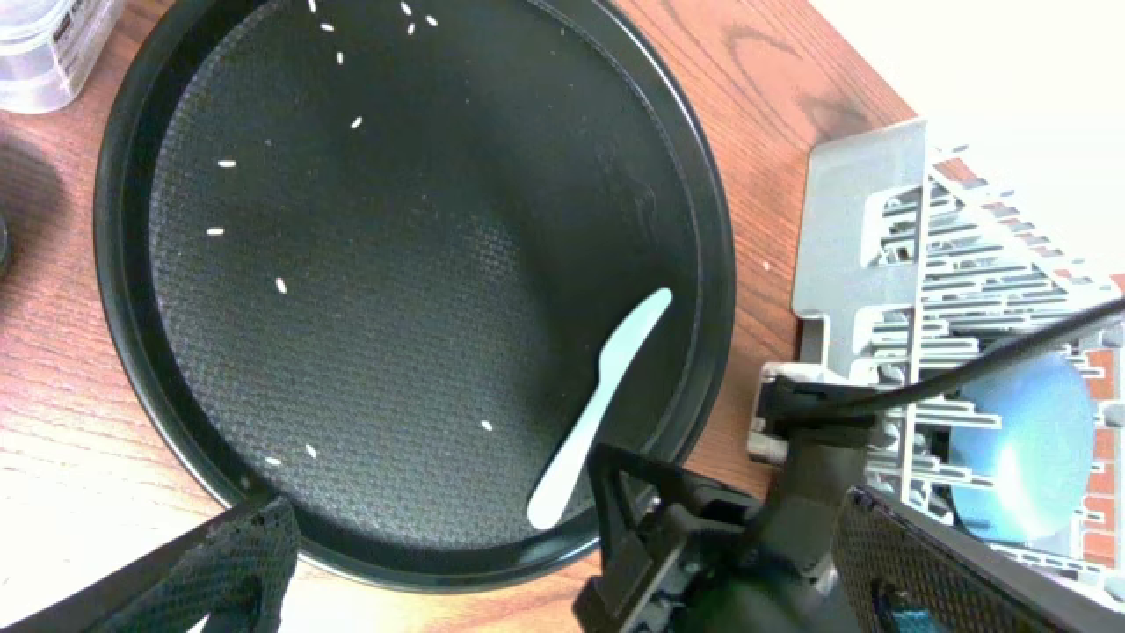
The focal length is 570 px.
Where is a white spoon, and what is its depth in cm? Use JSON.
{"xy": [626, 340], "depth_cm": 37.7}
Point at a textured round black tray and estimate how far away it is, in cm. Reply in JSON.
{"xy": [470, 222], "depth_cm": 32.0}
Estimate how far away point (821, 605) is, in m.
0.19
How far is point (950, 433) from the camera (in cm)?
51.4
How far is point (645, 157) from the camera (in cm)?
39.2
